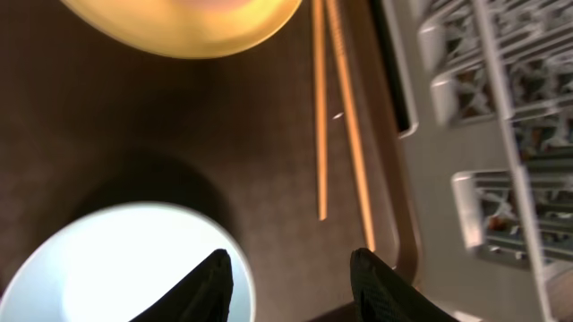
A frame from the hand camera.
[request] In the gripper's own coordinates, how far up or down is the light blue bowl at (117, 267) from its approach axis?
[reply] 2.7 inches down
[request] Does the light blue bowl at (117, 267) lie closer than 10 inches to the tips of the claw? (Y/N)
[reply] Y
